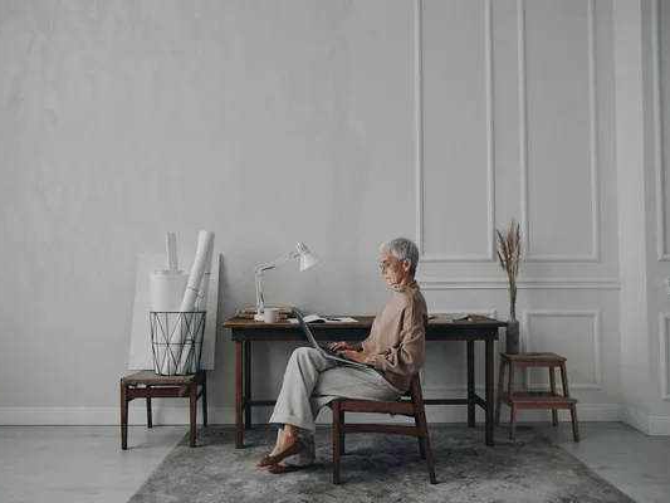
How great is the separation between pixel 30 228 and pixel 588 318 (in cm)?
440

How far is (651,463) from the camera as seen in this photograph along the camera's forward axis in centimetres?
353

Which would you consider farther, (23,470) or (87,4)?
(87,4)

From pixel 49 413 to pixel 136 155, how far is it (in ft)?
6.86

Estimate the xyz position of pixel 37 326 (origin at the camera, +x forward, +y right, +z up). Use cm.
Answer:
(440, -231, -58)

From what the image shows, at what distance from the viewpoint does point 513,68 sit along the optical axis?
14.9 ft

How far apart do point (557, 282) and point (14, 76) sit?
453 centimetres

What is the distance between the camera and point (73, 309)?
4.41m

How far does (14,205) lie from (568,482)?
14.1 feet

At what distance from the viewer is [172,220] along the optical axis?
4.44 metres

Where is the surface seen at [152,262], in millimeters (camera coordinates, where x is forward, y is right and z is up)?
(4384, -1402, -82)

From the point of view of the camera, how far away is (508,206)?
4.53 meters

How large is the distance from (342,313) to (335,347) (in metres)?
1.00

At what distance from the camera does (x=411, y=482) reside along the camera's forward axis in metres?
3.18

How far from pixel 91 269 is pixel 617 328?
4112 mm

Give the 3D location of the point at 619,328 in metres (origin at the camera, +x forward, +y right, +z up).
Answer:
(4.52, 2.20, -0.60)

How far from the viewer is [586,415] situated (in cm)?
447

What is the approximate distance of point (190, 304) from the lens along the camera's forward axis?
3976 mm

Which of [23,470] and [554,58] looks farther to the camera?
[554,58]

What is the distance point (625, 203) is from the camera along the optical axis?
4.46 meters

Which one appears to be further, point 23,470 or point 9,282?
point 9,282
